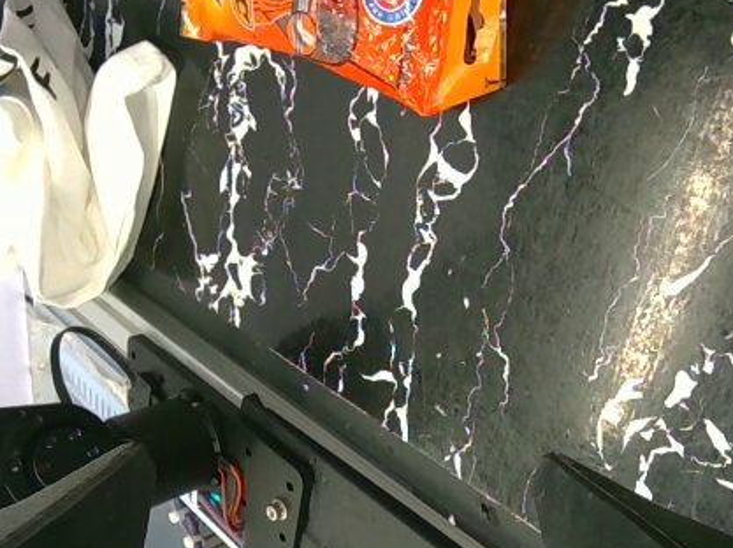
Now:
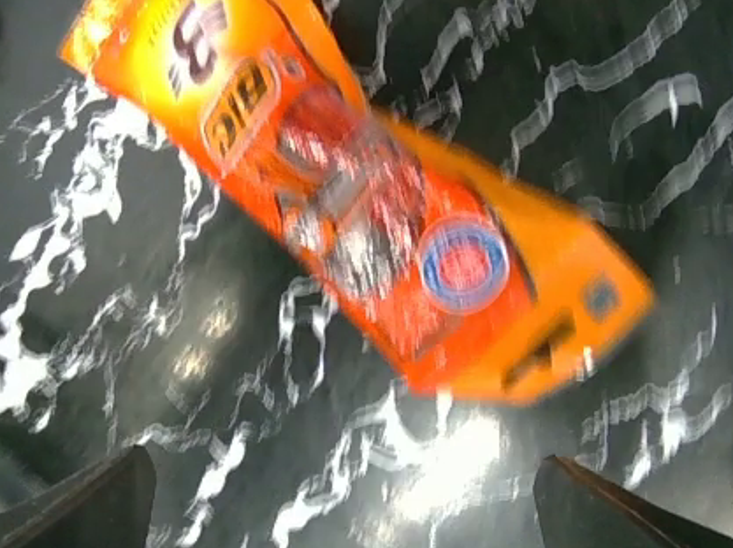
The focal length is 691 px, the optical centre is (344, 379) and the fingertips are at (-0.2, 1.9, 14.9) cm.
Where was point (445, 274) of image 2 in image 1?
[383, 1]
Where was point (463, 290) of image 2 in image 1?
[399, 4]
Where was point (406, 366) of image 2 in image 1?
[403, 91]
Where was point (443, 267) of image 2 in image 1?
out of view
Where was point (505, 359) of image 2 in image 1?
[461, 41]
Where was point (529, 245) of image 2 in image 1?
out of view
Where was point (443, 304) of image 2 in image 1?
[395, 23]
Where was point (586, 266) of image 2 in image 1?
out of view
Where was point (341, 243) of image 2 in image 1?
[318, 24]
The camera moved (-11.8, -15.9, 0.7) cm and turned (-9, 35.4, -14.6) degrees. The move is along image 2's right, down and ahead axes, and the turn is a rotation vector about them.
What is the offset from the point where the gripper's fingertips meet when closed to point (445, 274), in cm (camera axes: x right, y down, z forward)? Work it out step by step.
Same point in image 1: (383, 1)
Lens distortion: small
Corrected for the turn = (383, 1) rotated by (9, -35.4, 14.6) degrees = (39, -255)
Shift in y = -255 − 274 = -529 px
Pixels from centre = -255 − 379 = -634 px
Depth = (focal length × move down − pixels from centre × move ahead) / shift = (691 × (-15.9) − (-634) × 0.7) / (-529) = (-10986.9 − (-443.8)) / (-529) = -10543.1 / (-529) = 19.9 cm
Right of the camera = (x − centre x) × depth / focal length = (445 − 344) × 19.9 / 691 = 2.9 cm
Down from the camera = (y − centre y) × depth / focal length = (274 − 379) × 19.9 / 691 = -3.0 cm
From the fingertips = (right, down, depth) − fingertips = (2.9, -3.0, 19.9) − (-0.2, 1.9, 14.9) = (3.1, -4.9, 5.0) cm
Between the fingers? no
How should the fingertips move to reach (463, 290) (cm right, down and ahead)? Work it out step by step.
Same point in image 1: (399, 4)
Lens distortion: small
Corrected for the turn = (399, 4) rotated by (9, -35.4, 14.6) degrees = (59, -236)
Shift in y = -236 − 290 = -526 px
Pixels from centre = -236 − 379 = -615 px
Depth = (focal length × move down − pixels from centre × move ahead) / shift = (691 × (-15.9) − (-615) × 0.7) / (-526) = (-10986.9 − (-430.5)) / (-526) = -10556.4 / (-526) = 20.1 cm
Right of the camera = (x − centre x) × depth / focal length = (463 − 344) × 20.1 / 691 = 3.5 cm
Down from the camera = (y − centre y) × depth / focal length = (290 − 379) × 20.1 / 691 = -2.6 cm
From the fingertips = (right, down, depth) − fingertips = (3.5, -2.6, 20.1) − (-0.2, 1.9, 14.9) = (3.7, -4.5, 5.2) cm
Between the fingers? no
